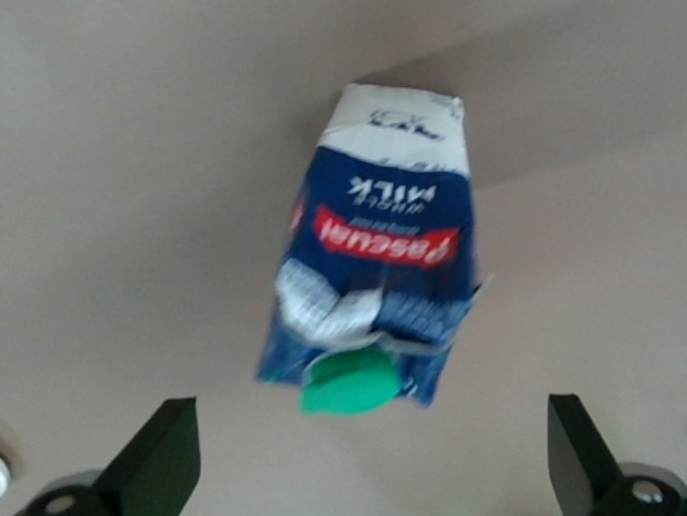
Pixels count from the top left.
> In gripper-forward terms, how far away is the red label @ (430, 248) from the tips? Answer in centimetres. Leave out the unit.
6.1
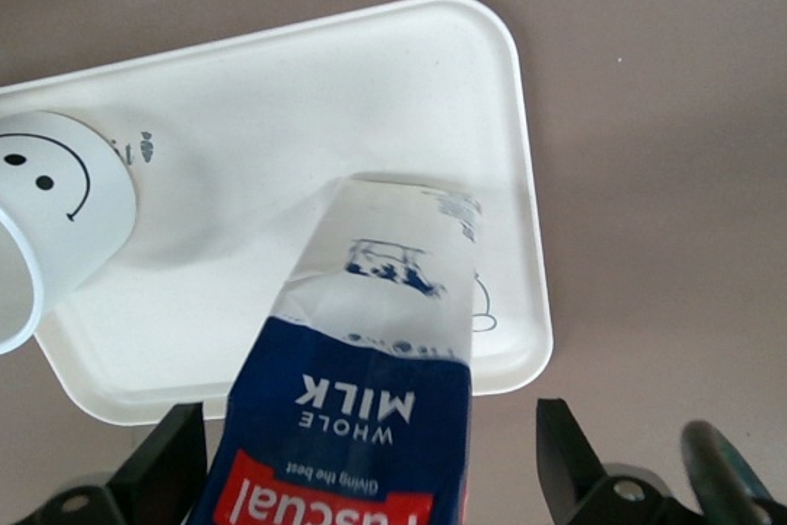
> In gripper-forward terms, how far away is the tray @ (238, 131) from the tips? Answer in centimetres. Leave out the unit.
12.8
